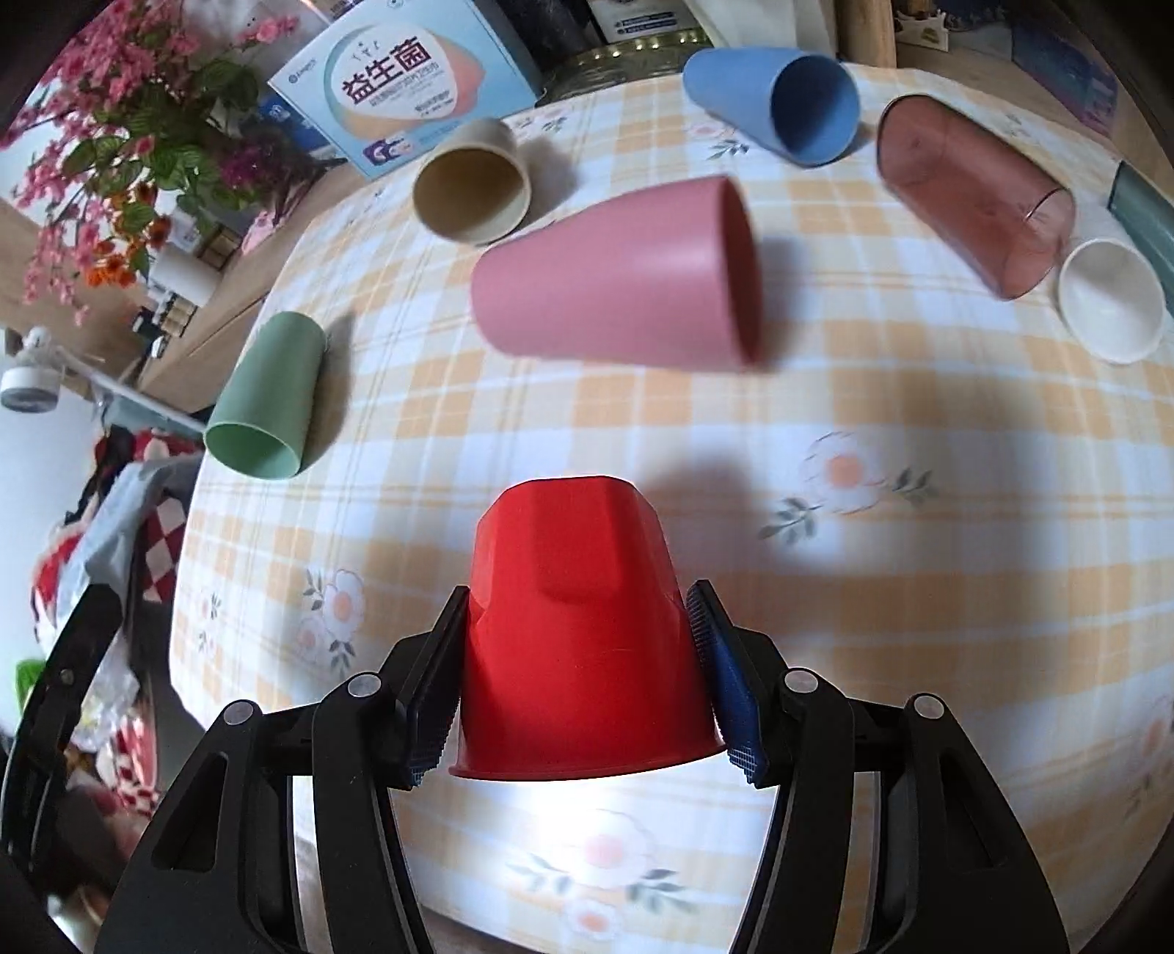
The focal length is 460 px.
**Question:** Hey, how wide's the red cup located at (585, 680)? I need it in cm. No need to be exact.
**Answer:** Approx. 5 centimetres.

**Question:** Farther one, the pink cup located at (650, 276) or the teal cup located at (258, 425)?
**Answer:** The teal cup.

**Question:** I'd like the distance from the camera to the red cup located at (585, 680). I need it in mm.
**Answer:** Approx. 79 millimetres.

